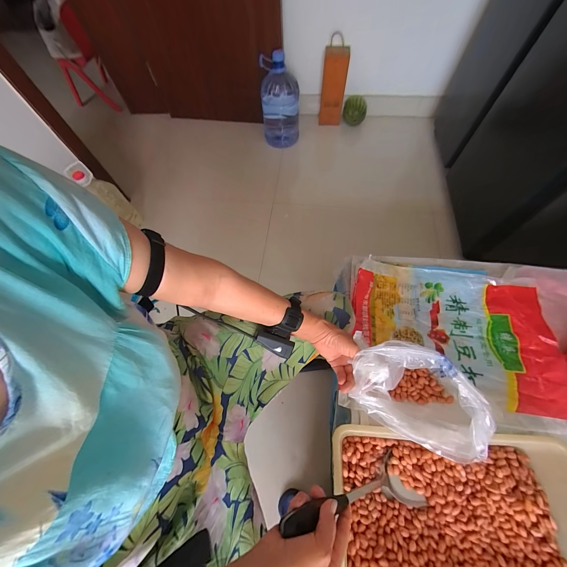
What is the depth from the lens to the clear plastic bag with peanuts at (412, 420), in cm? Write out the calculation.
Edge pixels: (352, 363), (495, 430)
Physical span across the view ≈ 27.9 cm
Span in the image = √((495 − 352)² + (430 − 363)²) = 158 px
Focal length ≈ 250 px
Depth = focal length × physical span ÷ span in the image = 250 × 27.9 ÷ 158 = 44.1 cm
